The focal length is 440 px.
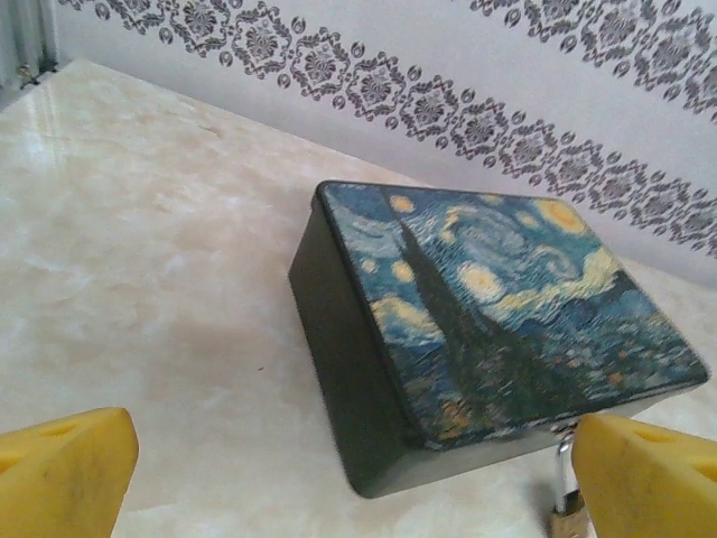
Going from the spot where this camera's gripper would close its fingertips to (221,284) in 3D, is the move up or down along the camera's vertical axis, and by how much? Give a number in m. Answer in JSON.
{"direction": "up", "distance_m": 0.026}

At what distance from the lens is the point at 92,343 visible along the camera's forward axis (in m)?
0.252

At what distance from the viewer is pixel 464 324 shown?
0.800 ft

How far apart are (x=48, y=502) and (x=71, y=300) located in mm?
231

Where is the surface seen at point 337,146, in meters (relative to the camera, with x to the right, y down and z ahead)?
(-0.015, -0.139, 0.483)

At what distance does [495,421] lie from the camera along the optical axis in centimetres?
20.8

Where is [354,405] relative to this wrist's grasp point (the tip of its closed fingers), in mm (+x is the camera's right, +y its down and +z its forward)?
(1, 38, 148)

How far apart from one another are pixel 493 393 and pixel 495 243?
0.122 meters

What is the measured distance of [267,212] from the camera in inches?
14.79

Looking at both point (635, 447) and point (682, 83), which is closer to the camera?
point (635, 447)

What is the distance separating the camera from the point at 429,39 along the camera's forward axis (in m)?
0.409

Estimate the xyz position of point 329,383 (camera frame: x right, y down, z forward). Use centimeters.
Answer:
(-1.3, 6.8, 27.0)

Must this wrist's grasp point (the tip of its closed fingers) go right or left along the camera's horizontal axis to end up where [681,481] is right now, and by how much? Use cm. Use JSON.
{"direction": "right", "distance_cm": 4.9}

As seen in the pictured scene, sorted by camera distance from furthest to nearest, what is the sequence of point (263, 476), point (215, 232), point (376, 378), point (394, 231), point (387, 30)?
point (387, 30), point (215, 232), point (394, 231), point (263, 476), point (376, 378)

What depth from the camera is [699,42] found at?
39.1cm

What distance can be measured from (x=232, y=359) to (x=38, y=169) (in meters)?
0.208

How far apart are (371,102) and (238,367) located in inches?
12.21

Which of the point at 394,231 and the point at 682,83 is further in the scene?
the point at 682,83

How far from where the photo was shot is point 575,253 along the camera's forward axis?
334mm

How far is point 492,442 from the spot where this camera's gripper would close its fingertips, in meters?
0.138

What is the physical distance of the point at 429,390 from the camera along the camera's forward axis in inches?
8.15

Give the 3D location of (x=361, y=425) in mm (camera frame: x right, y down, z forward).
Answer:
(5, 81, 235)

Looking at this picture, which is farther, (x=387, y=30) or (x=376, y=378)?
(x=387, y=30)

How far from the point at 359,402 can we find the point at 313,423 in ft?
0.157

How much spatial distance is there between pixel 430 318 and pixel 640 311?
180 mm

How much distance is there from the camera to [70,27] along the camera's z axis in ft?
1.399

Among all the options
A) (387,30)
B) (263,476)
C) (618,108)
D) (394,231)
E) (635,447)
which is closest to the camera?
(635,447)
